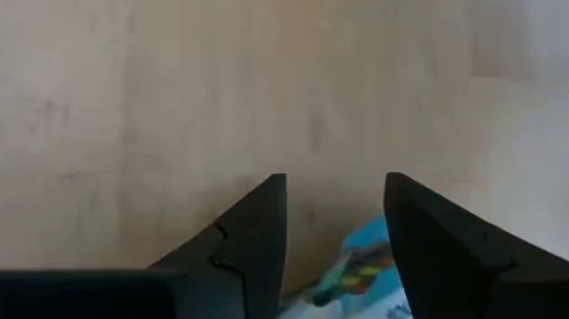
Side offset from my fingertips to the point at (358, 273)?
0.3 inches to the right
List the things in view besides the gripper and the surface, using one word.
Package
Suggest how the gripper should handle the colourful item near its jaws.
Grip it gently between both jaws
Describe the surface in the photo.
Pale, wood-like surface
